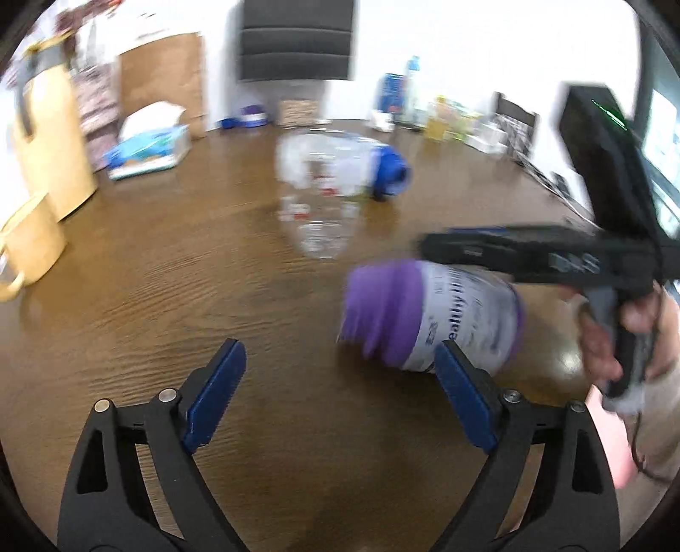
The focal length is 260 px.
<question>Give an estimate of the distance between the spot at column 289, row 271 and the purple container at column 429, row 314.</question>
<answer>roughly 12.2 centimetres</answer>
<question>Give an estimate of the distance between the spot at column 266, row 83 and the spot at column 273, row 339.</question>
<answer>roughly 63.6 centimetres</answer>
<question>Give an estimate of the distance between the wooden table at column 127, row 297 and the spot at column 229, row 463.</question>
<answer>roughly 15.2 centimetres</answer>
<question>Give an estimate of the distance between the spot at column 549, row 307 and the spot at column 162, row 159.</question>
<answer>roughly 55.7 centimetres</answer>
<question>How much distance separates the camera from the purple container at column 429, row 314?</question>
<answer>roughly 11.4 centimetres</answer>
